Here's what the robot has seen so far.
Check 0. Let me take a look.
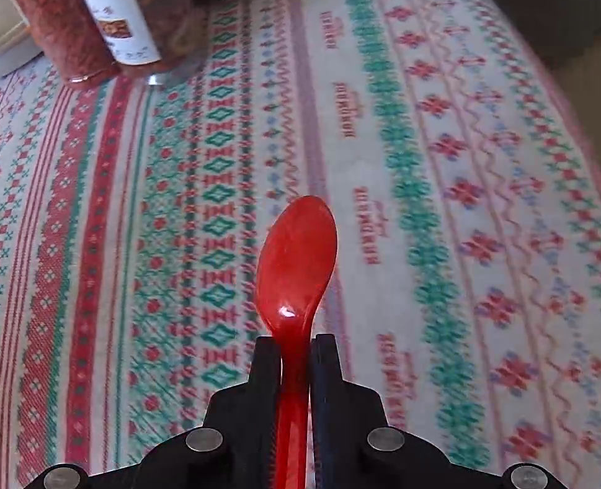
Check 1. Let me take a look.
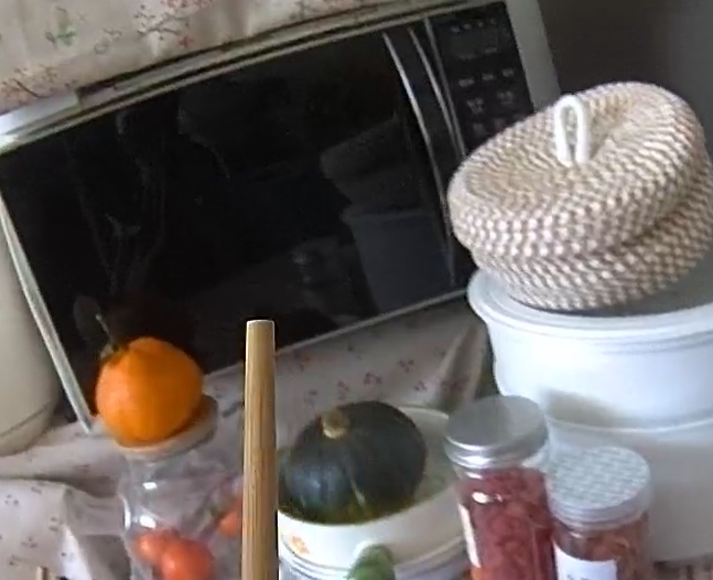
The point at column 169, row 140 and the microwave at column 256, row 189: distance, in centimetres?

8.2 centimeters.

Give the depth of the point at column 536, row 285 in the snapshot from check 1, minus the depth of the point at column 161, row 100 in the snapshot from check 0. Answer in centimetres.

20.6 centimeters.

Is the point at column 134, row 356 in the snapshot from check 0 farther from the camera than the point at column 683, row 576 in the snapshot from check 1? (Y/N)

N.

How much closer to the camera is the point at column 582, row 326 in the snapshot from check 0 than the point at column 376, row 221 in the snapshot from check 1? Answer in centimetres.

53.2 centimeters.

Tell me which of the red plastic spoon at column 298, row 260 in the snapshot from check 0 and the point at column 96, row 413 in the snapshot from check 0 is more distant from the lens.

The point at column 96, row 413 in the snapshot from check 0.

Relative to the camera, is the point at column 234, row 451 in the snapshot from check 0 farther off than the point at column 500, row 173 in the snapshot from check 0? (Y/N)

N.

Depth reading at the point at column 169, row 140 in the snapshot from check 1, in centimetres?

62.9 centimeters.

